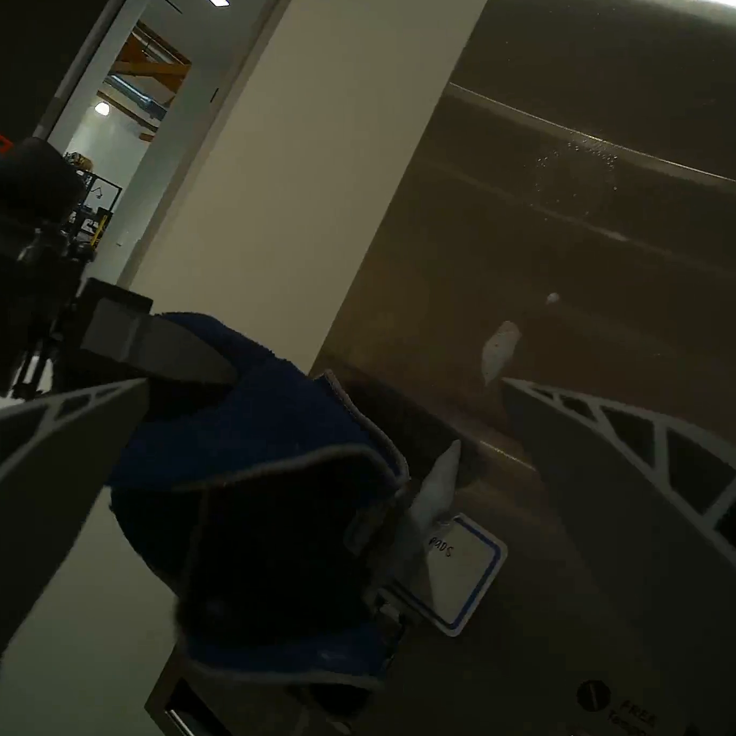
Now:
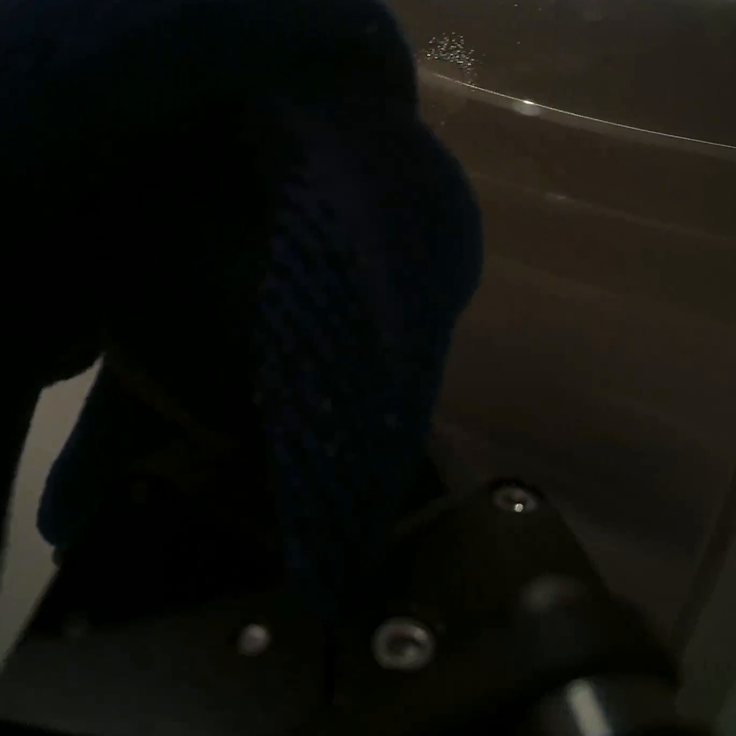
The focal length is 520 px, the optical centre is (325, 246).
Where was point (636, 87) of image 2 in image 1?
out of view
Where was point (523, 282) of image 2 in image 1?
[662, 385]
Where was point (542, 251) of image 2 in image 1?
[682, 357]
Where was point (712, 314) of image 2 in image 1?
out of view
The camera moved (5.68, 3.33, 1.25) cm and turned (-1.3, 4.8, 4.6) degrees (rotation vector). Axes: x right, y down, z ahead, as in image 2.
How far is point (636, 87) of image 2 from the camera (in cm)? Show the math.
In image 1: out of view, so can't triangulate
Estimated depth ≈ 24.0 cm
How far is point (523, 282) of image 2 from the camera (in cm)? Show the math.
In image 1: (662, 385)
Lens distortion: too large to triangulate
Estimated depth ≈ 24.3 cm
